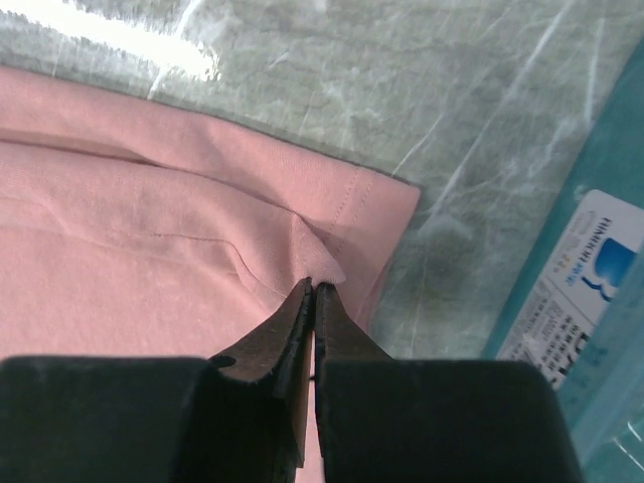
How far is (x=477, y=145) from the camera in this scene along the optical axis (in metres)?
0.157

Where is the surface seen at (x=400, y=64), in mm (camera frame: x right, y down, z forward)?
(26, -64, 145)

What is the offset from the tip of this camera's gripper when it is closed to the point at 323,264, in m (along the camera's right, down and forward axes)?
(0.003, -0.009, 0.011)

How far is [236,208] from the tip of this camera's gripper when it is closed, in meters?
0.045

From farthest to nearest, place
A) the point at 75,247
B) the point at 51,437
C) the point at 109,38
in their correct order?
the point at 75,247
the point at 109,38
the point at 51,437

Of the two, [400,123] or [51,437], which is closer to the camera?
[51,437]

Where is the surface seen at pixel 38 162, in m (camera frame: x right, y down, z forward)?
(-0.110, -0.029, 0.149)

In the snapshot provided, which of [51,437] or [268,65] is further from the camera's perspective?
[268,65]

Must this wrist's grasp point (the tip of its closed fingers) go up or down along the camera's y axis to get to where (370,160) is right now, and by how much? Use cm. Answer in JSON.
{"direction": "up", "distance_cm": 5.0}

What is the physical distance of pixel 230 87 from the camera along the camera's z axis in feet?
0.475

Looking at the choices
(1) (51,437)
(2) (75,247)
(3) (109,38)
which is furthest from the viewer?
(2) (75,247)

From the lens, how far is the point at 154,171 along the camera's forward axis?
0.153m

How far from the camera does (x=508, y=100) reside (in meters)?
0.151

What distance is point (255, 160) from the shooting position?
15.3 cm

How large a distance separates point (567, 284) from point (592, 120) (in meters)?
0.071

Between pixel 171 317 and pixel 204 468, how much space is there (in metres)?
0.153

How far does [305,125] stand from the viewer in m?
0.151

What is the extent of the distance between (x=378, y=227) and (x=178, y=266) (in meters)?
0.086

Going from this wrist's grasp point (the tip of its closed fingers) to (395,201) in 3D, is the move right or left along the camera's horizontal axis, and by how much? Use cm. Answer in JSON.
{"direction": "right", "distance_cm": 3.2}

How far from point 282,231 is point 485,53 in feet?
0.336

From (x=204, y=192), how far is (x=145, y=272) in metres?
0.046

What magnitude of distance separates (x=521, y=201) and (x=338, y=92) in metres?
0.089

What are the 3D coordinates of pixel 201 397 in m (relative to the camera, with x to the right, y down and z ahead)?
(-0.011, 0.014, 0.034)

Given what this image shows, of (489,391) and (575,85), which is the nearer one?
(489,391)

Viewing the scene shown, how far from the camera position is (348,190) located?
0.158 m

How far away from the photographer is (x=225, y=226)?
0.159m

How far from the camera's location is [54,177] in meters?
0.150
